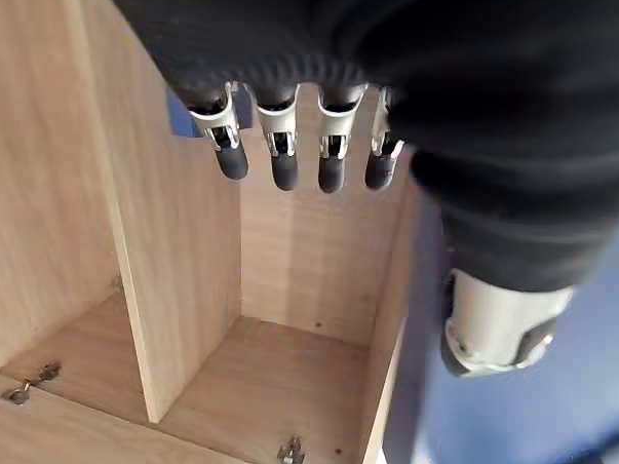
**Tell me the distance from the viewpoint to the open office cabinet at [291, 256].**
743 mm.

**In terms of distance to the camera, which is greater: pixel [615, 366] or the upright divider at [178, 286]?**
The upright divider at [178, 286].

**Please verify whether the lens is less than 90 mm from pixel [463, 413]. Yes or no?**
No.

